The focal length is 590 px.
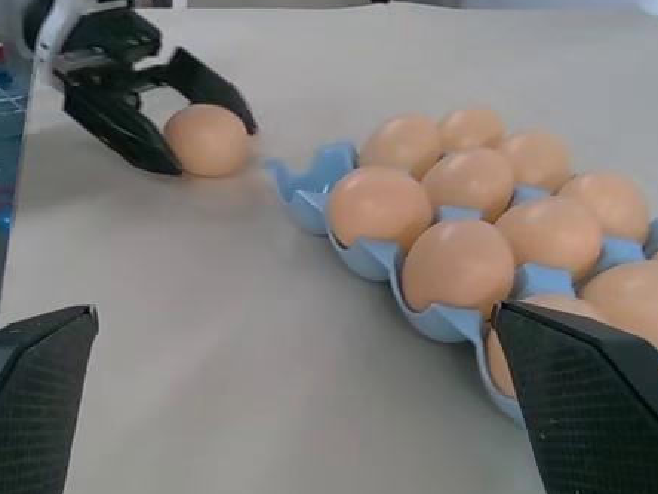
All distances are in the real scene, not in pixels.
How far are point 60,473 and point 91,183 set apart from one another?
0.885 ft

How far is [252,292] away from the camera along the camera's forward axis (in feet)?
0.845

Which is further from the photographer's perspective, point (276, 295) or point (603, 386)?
point (276, 295)

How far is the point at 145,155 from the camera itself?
30.9cm

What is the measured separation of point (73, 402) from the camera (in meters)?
0.088

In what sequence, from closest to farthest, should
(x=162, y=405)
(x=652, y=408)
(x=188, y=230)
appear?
(x=652, y=408) → (x=162, y=405) → (x=188, y=230)

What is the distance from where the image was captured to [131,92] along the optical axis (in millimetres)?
330

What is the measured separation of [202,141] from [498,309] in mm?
239

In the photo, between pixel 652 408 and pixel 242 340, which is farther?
pixel 242 340

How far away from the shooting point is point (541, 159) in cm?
31.6

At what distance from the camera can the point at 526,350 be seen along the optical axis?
97mm

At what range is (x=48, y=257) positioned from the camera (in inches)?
10.25

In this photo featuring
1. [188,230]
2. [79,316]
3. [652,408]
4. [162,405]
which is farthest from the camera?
[188,230]

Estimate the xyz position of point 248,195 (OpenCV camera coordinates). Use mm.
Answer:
(-46, -29, 332)

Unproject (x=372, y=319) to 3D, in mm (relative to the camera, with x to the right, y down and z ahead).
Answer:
(18, 31, 251)

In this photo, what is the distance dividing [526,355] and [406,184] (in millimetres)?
172

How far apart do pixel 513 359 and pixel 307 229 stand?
0.667ft

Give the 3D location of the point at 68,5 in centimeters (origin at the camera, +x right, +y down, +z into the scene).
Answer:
(-13.1, -12.2, 28.7)

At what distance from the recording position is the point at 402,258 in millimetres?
257

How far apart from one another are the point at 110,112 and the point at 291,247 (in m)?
0.119

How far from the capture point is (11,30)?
0.316 meters

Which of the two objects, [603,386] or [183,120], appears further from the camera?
[183,120]
